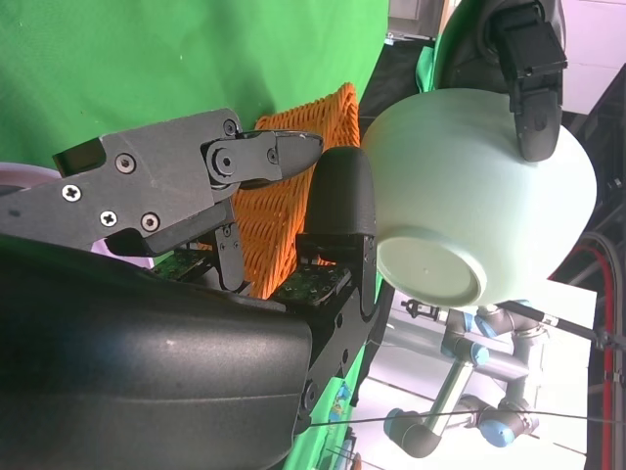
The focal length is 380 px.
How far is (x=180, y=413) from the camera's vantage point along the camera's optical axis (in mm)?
69

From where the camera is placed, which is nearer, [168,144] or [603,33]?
[168,144]

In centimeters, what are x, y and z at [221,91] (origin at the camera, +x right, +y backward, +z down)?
(-7.6, -29.7, -11.2)

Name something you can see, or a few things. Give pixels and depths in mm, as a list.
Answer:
- bowl (479,195): 279 mm

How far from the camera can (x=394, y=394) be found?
1.634 meters

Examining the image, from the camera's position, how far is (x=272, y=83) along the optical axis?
1.239 ft

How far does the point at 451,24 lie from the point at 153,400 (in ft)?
1.085

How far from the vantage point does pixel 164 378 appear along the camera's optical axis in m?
0.065

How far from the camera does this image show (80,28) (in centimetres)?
17.6

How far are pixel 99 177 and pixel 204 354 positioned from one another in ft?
0.160

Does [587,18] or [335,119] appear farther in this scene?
[587,18]

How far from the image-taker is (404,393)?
1.626 meters

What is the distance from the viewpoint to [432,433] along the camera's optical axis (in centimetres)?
122.0

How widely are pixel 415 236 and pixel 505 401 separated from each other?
1385 millimetres

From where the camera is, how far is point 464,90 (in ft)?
0.964

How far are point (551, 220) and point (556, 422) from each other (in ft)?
5.228

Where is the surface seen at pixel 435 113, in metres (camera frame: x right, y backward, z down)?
(0.092, -0.297, -0.095)

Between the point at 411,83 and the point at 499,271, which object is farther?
the point at 411,83
